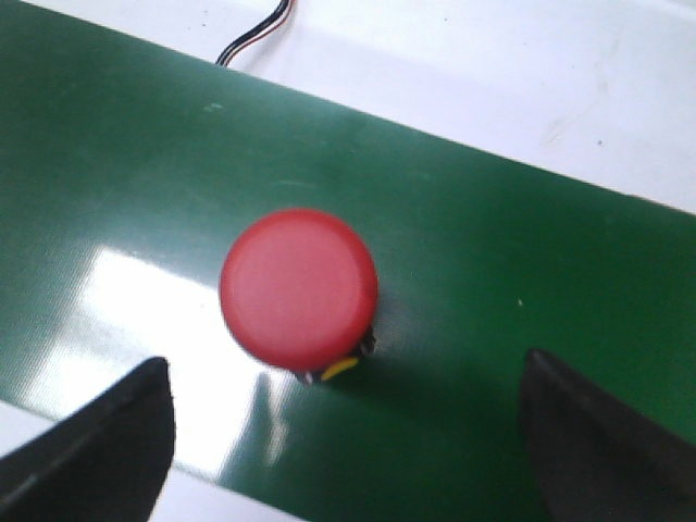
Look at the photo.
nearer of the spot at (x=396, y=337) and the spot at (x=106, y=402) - the spot at (x=106, y=402)
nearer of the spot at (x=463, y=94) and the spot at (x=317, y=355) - the spot at (x=317, y=355)
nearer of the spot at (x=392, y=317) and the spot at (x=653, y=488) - the spot at (x=653, y=488)
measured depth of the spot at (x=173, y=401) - 10.9 centimeters
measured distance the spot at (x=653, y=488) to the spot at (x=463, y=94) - 25.3 centimeters
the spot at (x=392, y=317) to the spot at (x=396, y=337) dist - 0.8 centimeters
